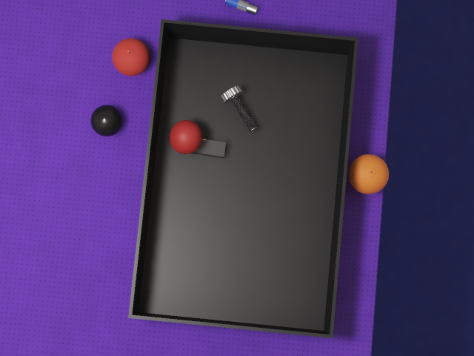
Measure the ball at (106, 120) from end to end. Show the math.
Real span ≈ 6.4 cm
Endpoints: (95, 109), (117, 131)
Span in pixels = sqrt((117 - 95)^2 + (131 - 109)^2) = 31 px
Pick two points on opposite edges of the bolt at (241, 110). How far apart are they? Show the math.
Real span ≈ 9.7 cm
Endpoints: (229, 90), (253, 130)
Span in pixels = sqrt((253 - 229)^2 + (130 - 90)^2) = 47 px
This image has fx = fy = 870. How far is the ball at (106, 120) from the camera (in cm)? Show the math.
Depth = focal length * real span / span in pixels = 870 * 6.4 / 31 = 179.6 cm
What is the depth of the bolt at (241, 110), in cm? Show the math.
Depth = focal length * real span / span in pixels = 870 * 9.7 / 47 = 179.6 cm
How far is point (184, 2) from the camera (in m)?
1.892
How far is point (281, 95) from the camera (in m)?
1.867
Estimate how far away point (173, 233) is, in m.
1.835
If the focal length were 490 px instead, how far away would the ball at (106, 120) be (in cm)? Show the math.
Depth = focal length * real span / span in pixels = 490 * 6.4 / 31 = 101.2 cm
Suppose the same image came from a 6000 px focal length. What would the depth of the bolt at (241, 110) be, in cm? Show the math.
Depth = focal length * real span / span in pixels = 6000 * 9.7 / 47 = 1238.3 cm
